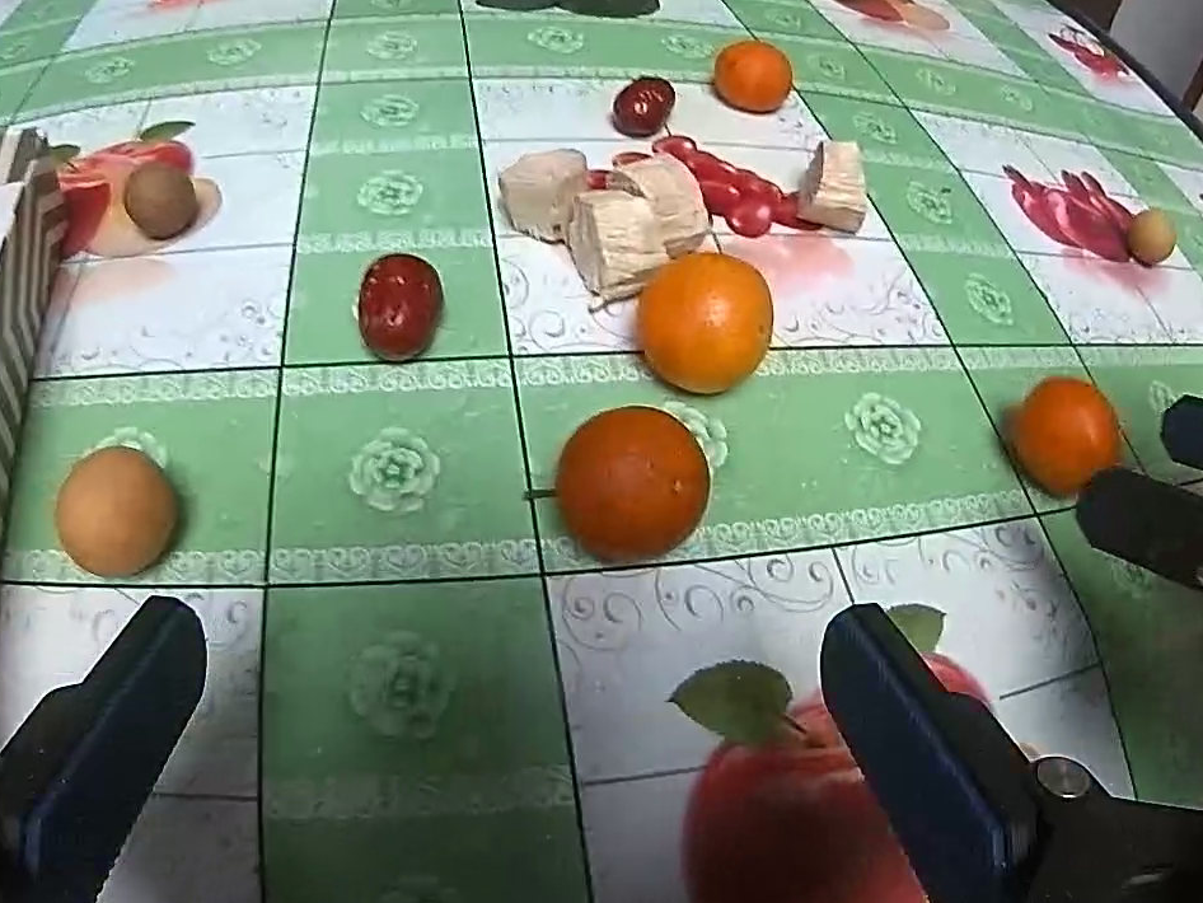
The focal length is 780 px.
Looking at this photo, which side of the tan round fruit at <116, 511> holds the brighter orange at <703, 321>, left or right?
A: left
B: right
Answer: B
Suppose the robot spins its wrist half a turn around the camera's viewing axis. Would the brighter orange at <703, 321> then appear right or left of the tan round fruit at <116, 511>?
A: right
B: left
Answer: B
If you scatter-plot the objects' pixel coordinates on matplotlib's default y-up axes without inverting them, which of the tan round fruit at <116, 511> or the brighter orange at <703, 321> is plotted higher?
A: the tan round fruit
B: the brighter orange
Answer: A
